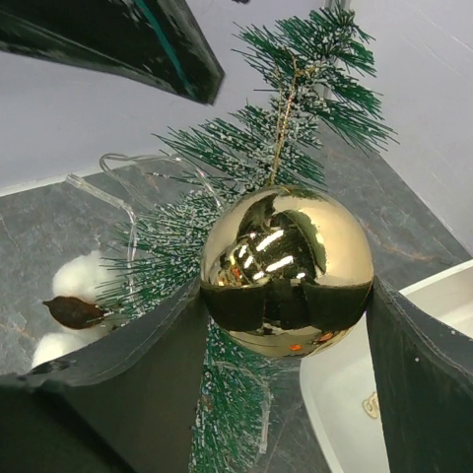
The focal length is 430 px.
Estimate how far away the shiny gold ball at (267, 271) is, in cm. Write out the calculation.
True size ≈ 5.3 cm
Edge pixels: (201, 271), (372, 271)
Size in the image = 372 - 201 = 171 px
Distance = focal length * true size / size in the image = 430 * 5.3 / 171 = 13.3 cm
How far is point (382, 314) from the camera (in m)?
0.119
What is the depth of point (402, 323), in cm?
10.1
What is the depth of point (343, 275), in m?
0.124
